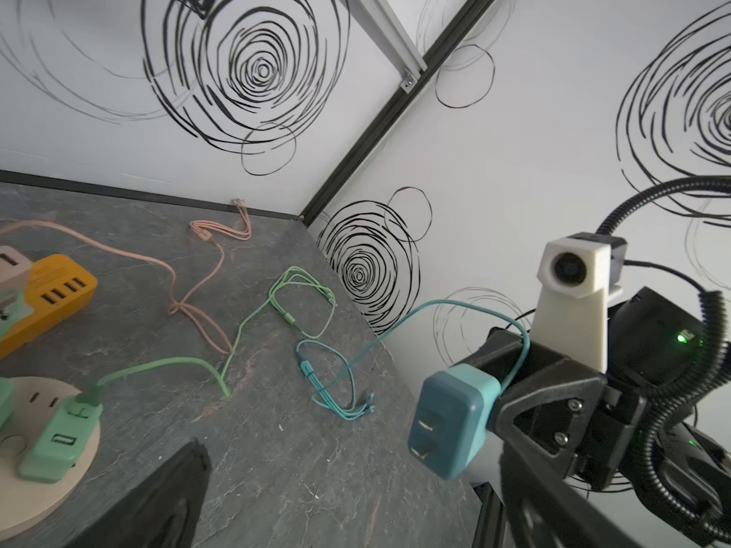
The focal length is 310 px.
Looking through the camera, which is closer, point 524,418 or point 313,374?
point 524,418

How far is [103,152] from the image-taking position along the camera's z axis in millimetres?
430

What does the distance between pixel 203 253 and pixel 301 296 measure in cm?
19.2

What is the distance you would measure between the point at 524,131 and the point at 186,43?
58.1 centimetres

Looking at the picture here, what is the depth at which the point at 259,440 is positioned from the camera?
14.72 inches

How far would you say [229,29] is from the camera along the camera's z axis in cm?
42.0

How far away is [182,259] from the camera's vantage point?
1.495 ft

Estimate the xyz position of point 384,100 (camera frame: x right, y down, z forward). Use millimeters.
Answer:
(41, -366, 710)

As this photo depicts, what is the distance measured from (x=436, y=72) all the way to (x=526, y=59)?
6.85 inches

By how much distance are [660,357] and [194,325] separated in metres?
0.474

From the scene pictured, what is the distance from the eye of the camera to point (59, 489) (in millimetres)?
218

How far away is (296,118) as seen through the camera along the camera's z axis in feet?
1.963

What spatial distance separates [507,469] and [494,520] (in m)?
0.675

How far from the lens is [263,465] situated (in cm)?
35.9

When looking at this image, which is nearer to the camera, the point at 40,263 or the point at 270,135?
the point at 40,263

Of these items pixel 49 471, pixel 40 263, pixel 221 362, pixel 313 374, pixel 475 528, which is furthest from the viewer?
pixel 475 528

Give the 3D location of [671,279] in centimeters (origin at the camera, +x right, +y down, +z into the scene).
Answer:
(49.1, 0.8, 52.0)

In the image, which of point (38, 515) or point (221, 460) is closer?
point (38, 515)

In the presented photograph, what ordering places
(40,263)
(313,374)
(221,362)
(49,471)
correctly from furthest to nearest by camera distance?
(313,374) → (221,362) → (40,263) → (49,471)

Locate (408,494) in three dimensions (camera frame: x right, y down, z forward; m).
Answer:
(0.066, 0.328, 0.492)

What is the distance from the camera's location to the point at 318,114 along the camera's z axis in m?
0.626

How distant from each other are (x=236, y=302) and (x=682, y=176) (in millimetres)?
727

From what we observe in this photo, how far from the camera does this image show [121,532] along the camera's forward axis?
0.059 meters
